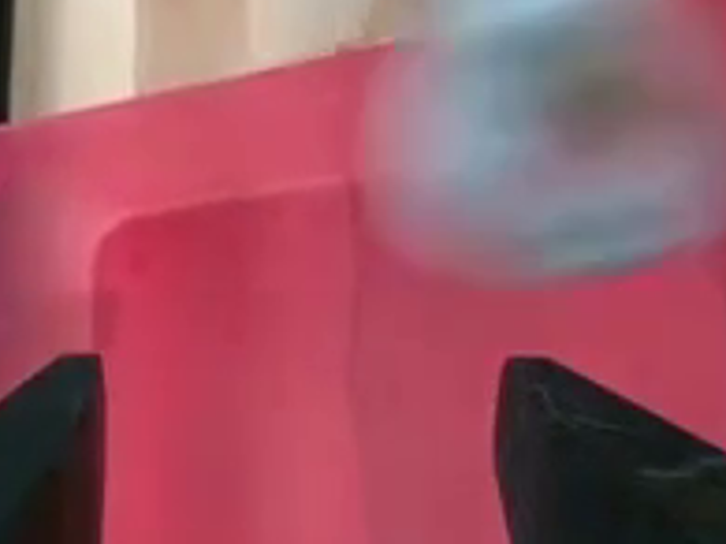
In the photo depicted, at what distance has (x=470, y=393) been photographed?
33.5cm

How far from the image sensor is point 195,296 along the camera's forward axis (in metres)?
0.372

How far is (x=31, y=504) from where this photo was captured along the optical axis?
0.246 ft

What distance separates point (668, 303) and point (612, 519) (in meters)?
0.242

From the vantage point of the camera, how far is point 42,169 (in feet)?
1.186

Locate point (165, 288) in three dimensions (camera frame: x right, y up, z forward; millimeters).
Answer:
(-63, -5, 375)

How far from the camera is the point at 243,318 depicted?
1.194ft

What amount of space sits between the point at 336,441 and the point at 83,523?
25.6 cm

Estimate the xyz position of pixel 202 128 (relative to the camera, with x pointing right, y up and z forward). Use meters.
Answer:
(-0.047, 0.042, 0.349)

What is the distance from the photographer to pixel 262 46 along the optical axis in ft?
1.253

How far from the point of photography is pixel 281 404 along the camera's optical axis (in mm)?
354

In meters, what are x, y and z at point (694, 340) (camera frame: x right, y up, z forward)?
(0.081, -0.017, 0.317)

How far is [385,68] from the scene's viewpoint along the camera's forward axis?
35.4 cm

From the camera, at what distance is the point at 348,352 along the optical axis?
35.0 cm

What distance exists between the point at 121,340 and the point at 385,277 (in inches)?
3.52
